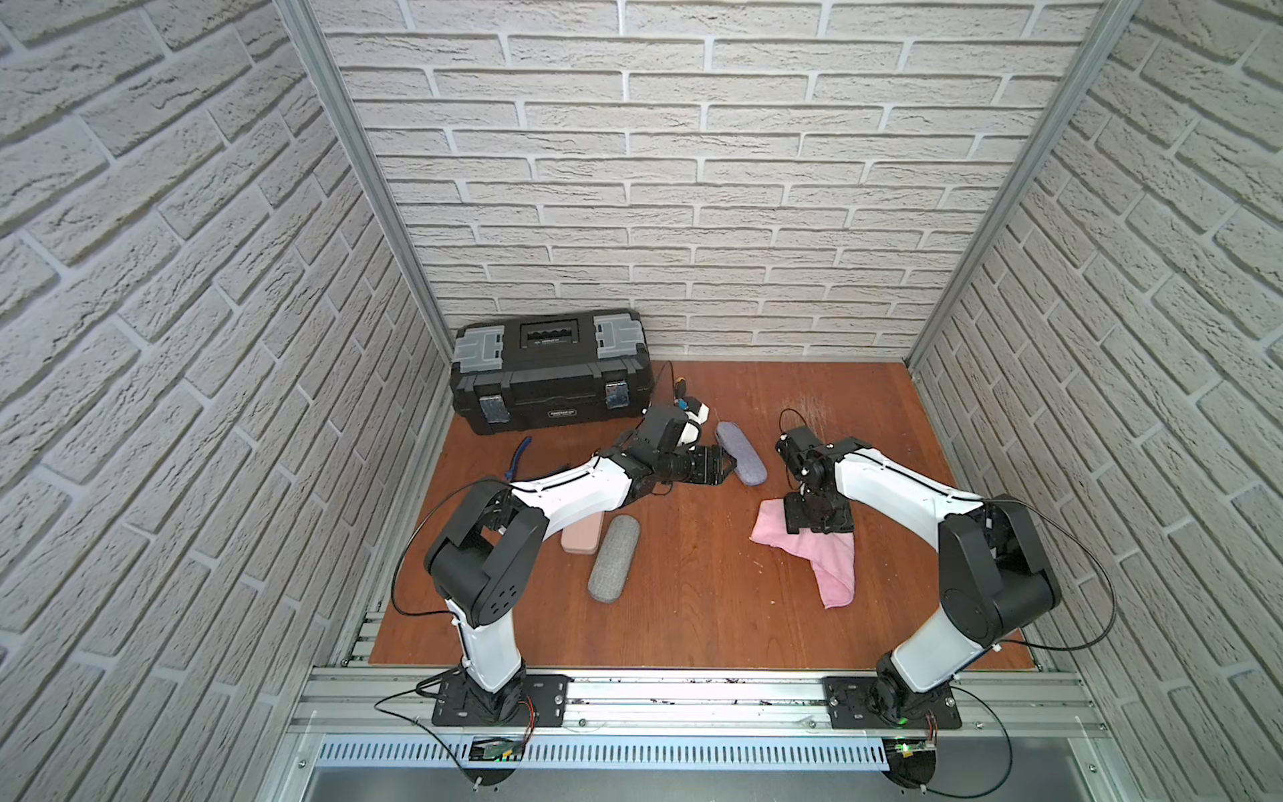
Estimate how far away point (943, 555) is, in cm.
49.0
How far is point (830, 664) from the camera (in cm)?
79.7
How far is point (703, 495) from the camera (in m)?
0.99
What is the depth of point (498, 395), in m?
0.97
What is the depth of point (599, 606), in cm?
85.0
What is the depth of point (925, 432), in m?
1.10
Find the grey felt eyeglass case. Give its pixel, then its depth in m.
(615, 555), 0.872 m
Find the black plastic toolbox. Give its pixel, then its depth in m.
(526, 375), 0.972 m
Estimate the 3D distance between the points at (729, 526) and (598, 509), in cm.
39.9
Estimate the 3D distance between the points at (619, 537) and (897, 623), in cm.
50.8
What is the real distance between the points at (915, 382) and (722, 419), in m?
0.55
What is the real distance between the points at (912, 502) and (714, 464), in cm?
32.6
